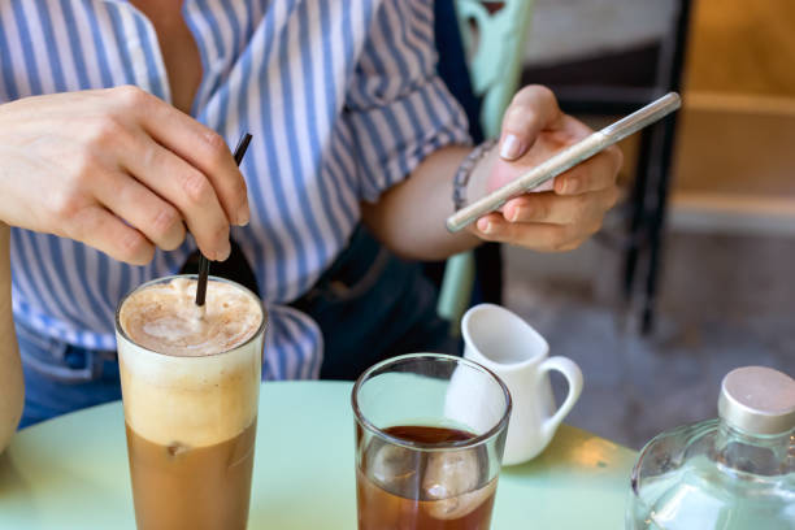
**farther from camera: the spot at pixel column 402, row 169 than the spot at pixel column 65, row 135?**
yep

**Report the depth value at the black straw. In cm, please. Leave out the unit.**
76.5

**The ice cube located at column 454, row 483 is how far from the camera? In cm, please. Leave out the unit.**
71.4

**Would you say the spot at pixel column 72, row 7 lies more than 200 cm from where the camera is?**
nope

**Give me the direct distance from the black straw located at column 201, row 256 to the ice cube located at column 454, row 483. In cm, please. Leave out the unit.**
18.7

**I need the actual distance from the spot at pixel column 72, row 7 to the spot at pixel column 402, row 169, not the on-screen one. In cm, please. Leave out the unit.**
30.3

**Where along the depth axis is the spot at pixel column 325, row 311, counting from the camera? In cm, please. Leave out the unit.**
111.1

